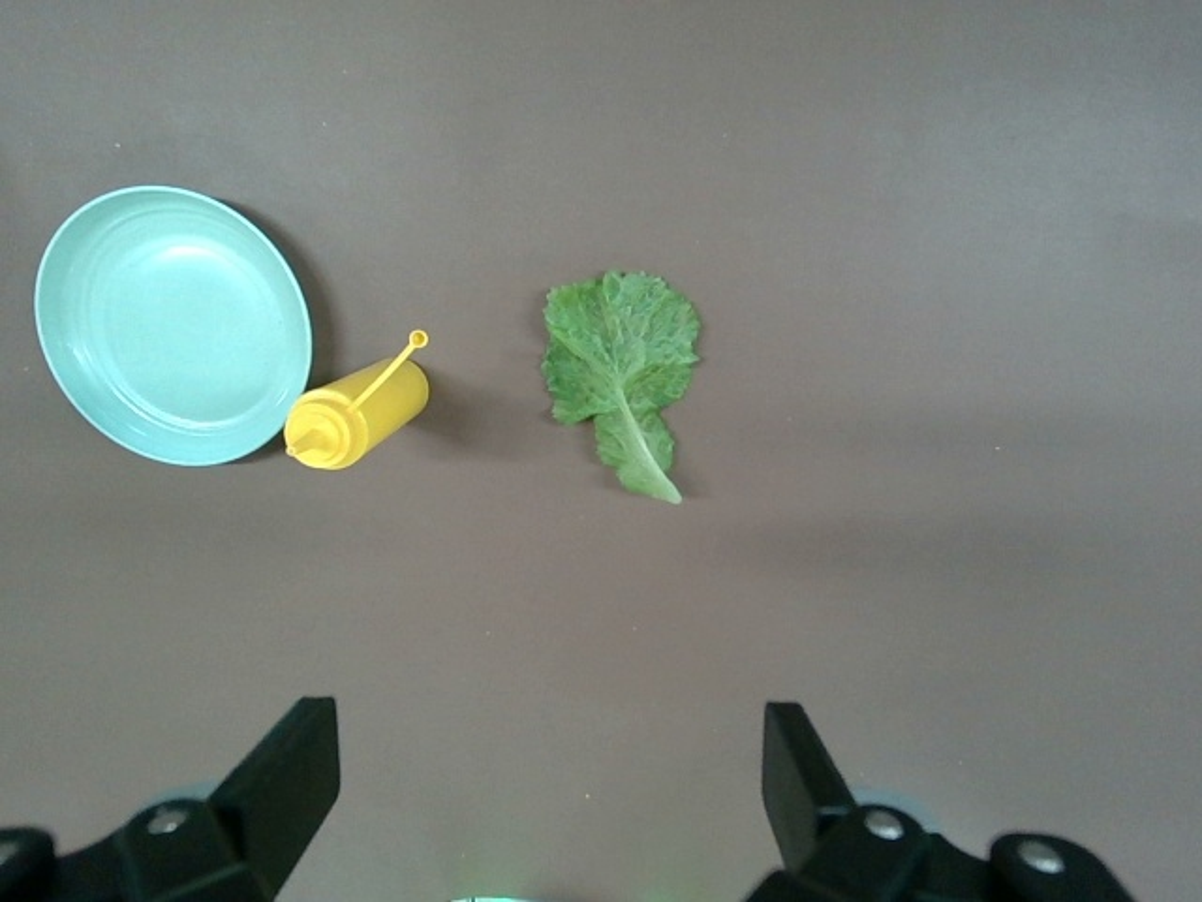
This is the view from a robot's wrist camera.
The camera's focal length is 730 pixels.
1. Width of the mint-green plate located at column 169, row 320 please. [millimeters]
From the image, the width of the mint-green plate located at column 169, row 320 is estimated at 199 mm.
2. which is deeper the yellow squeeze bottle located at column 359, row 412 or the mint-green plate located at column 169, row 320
In this photo, of the yellow squeeze bottle located at column 359, row 412 and the mint-green plate located at column 169, row 320, the more distant one is the mint-green plate.
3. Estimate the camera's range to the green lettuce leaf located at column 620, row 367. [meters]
The camera is separated from the green lettuce leaf located at column 620, row 367 by 0.518 m.
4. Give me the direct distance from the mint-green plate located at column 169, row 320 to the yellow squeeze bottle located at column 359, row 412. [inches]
Straight-line distance, the mint-green plate located at column 169, row 320 to the yellow squeeze bottle located at column 359, row 412: 9.1 in.
